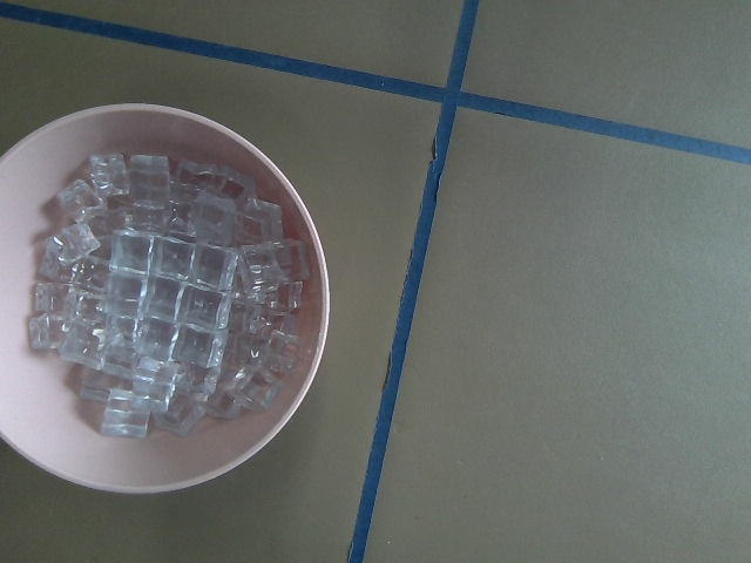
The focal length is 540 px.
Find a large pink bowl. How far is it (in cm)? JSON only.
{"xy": [48, 425], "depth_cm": 30.9}
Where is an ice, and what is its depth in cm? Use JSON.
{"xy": [79, 199], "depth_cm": 32.4}
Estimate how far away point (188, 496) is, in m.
0.378
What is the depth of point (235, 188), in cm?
32.8
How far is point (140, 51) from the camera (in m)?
0.371
